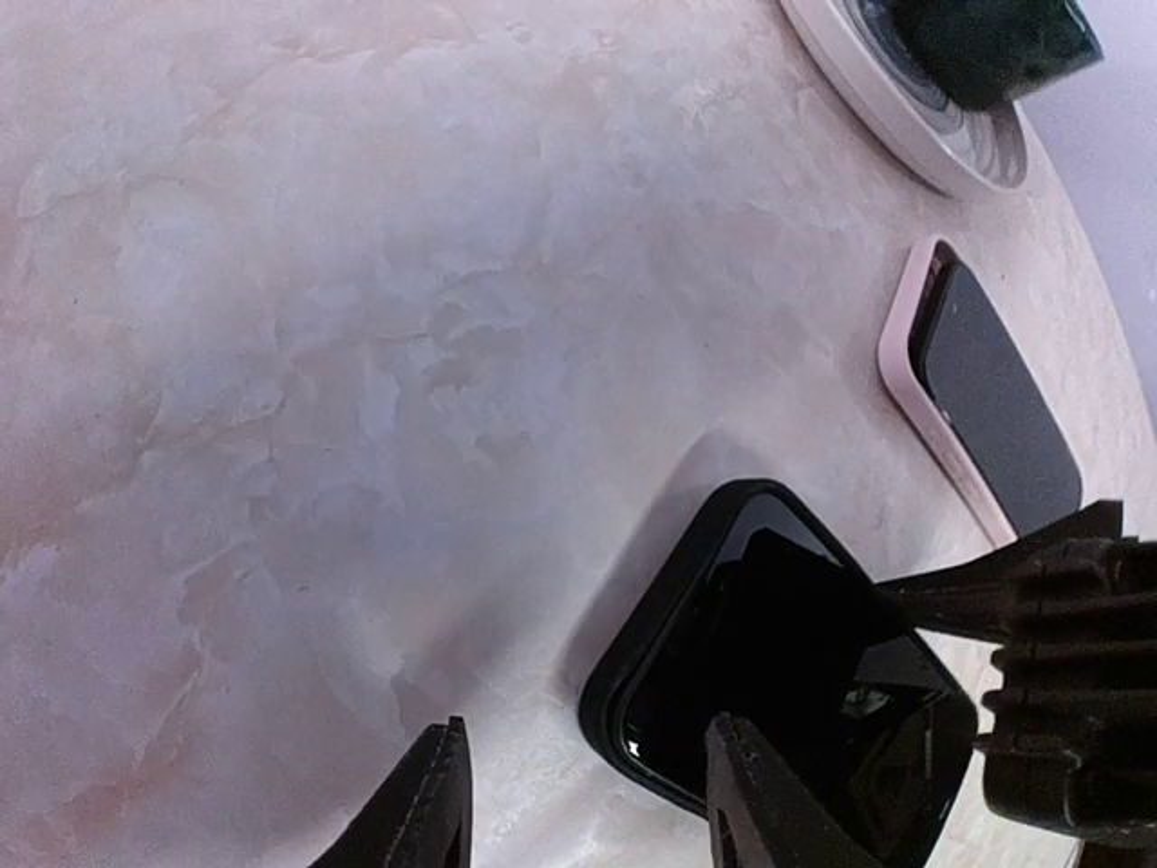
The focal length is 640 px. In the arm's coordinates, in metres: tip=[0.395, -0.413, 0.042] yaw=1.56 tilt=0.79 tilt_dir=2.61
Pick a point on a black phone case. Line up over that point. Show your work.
Black phone case: at (778, 671)
Spot straight below the gripper: (514, 712)
Error right in the picture ≈ 0.062 m
Error up in the picture ≈ 0.004 m
Picture right, in the arm's axes = (cos(yaw), sin(yaw)) = (cos(1.56), sin(1.56)) = (0.011, 1.000)
Picture up, in the arm's axes = (-sin(yaw), cos(yaw)) = (-1.000, 0.011)
Move = error right × picture right + error up × picture up = 0.062 × (0.011, 1.000) + 0.004 × (-1.000, 0.011) = (-0.003, 0.062) m
New position = tip + move = (0.395, -0.413) + (-0.003, 0.062) = (0.392, -0.351) m
Distance to move = √((-0.003)² + 0.062²) = 0.062 m
Lined up already (within 0.02 m)? 0.062 ≥ 0.02, so no
